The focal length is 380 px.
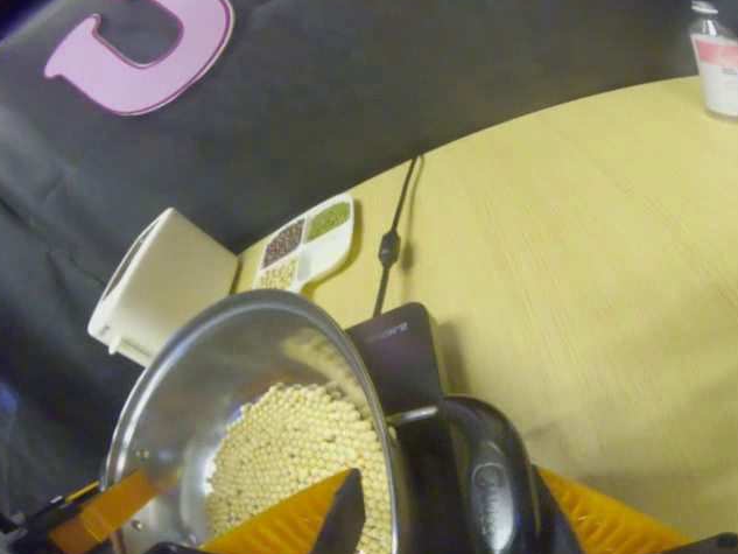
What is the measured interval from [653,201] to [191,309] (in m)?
0.544

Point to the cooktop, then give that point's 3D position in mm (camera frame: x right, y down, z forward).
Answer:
(400, 350), at (19, 52, 231)

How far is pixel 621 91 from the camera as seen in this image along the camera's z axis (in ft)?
1.297

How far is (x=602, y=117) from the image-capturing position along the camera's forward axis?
14.75 inches

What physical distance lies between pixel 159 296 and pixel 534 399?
0.441 m

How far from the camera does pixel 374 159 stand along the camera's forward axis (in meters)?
0.513

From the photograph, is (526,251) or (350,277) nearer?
(526,251)

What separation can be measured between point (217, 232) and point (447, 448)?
54.7 cm

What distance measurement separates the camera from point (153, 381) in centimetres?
25.9

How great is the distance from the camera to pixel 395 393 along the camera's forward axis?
211 millimetres

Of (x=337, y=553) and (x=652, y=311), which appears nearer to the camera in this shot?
(x=337, y=553)

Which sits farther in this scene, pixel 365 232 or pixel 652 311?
pixel 365 232

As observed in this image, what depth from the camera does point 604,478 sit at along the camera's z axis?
0.494ft

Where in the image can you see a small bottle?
[719,61]

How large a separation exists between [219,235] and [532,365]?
53.7 centimetres

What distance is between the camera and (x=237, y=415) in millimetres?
264

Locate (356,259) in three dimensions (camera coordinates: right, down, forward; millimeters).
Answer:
(-15, -23, 426)

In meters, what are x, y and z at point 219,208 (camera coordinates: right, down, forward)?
(-0.238, -0.127, 0.553)

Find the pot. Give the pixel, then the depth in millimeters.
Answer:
(217, 376), 264 millimeters

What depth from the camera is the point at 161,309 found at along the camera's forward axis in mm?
424
